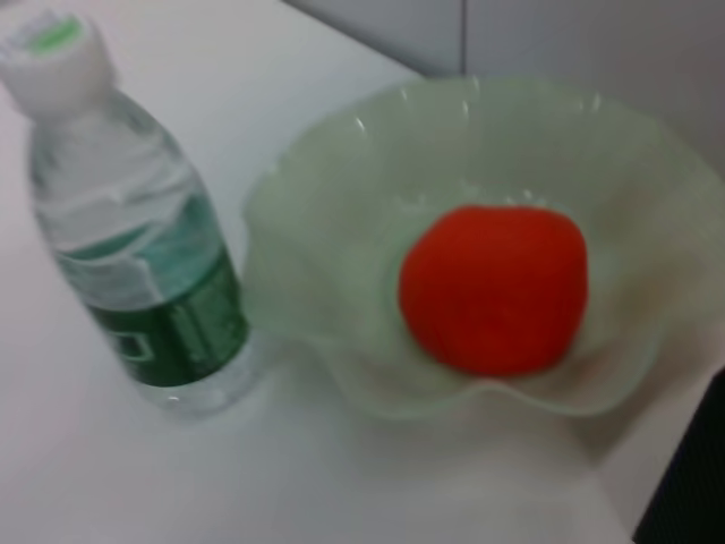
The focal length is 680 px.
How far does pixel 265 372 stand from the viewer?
32.6 centimetres

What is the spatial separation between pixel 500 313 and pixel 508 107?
14.4cm

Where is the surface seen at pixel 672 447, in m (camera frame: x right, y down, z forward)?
(0.123, 0.071, 0.283)

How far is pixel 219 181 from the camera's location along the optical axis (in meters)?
0.427

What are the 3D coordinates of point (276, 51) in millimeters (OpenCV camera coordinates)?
(-71, -170, 527)

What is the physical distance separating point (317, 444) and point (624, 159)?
204mm

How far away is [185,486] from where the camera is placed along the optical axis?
290 millimetres

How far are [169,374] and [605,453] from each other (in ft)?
0.597

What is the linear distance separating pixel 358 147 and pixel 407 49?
16.0cm

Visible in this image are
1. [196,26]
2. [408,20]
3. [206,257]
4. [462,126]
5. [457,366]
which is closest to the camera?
[206,257]

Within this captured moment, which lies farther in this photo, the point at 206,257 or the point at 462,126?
the point at 462,126

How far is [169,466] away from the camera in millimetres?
297

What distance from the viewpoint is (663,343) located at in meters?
0.318

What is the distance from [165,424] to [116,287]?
0.300 feet

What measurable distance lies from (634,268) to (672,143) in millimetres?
62

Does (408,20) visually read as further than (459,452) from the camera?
Yes

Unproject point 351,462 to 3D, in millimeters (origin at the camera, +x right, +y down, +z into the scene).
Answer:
(-8, 80, 290)

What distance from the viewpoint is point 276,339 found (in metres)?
0.339

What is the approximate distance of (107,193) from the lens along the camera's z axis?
0.741 feet

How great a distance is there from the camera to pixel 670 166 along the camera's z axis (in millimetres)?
327

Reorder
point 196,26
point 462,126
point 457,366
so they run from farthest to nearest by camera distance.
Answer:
point 196,26
point 462,126
point 457,366

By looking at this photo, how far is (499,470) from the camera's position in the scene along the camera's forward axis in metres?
0.282

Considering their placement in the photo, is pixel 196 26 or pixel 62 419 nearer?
pixel 62 419
